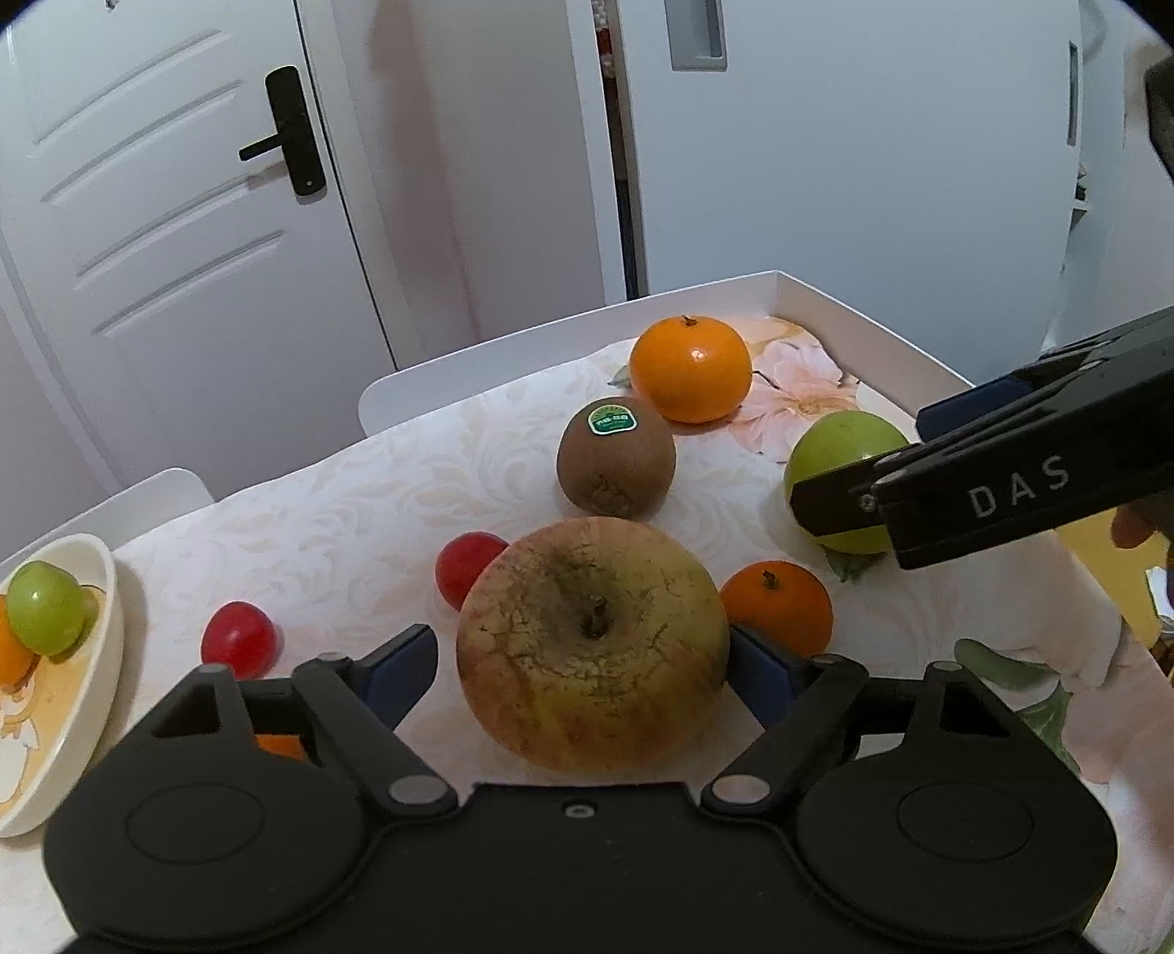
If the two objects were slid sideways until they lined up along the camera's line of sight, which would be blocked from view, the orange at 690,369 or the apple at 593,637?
the orange
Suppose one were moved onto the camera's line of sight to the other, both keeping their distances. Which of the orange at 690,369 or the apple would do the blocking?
the apple
